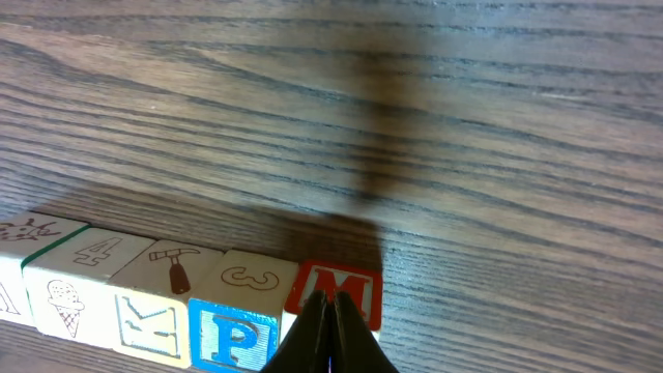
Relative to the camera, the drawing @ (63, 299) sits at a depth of 4.4 inches.
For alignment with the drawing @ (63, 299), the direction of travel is left.
